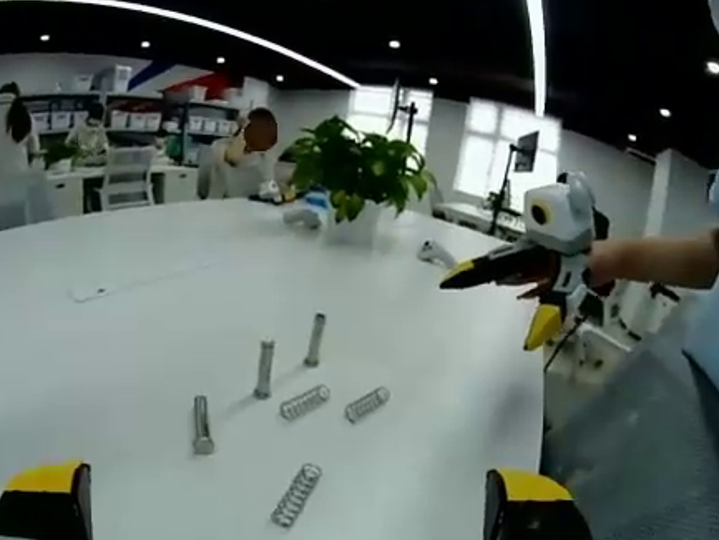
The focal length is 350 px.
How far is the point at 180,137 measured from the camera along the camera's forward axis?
3.83 metres

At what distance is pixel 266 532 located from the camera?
169 millimetres

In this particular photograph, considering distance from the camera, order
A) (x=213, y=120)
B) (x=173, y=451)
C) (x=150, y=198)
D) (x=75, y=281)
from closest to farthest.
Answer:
1. (x=173, y=451)
2. (x=75, y=281)
3. (x=150, y=198)
4. (x=213, y=120)

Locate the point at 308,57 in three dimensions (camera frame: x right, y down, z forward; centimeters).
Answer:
(-67.1, -352.2, 498.1)

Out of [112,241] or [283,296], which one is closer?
[283,296]

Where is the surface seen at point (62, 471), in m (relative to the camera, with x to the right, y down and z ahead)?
(-0.084, 0.057, 0.061)

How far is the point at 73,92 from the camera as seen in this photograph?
138.73 inches

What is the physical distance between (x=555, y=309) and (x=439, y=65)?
17.900 feet

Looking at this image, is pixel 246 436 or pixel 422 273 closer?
pixel 246 436

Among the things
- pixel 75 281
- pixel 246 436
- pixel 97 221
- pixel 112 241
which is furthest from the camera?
pixel 97 221

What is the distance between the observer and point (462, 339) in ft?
1.69

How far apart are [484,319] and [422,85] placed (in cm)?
588.5

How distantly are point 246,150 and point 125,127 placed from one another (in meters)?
4.33

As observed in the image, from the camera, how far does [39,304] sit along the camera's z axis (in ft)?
1.07

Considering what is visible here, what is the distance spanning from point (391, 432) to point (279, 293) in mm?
313

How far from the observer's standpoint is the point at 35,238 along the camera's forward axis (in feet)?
1.86

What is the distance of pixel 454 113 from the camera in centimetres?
534.1

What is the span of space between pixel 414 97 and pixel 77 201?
17.385 ft

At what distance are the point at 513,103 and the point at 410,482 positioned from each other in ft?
19.72

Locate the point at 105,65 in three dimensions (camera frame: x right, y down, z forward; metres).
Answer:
(-3.790, -3.504, 3.829)

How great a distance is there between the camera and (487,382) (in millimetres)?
408

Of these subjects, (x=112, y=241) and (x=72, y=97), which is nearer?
(x=112, y=241)

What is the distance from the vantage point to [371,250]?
3.022 feet
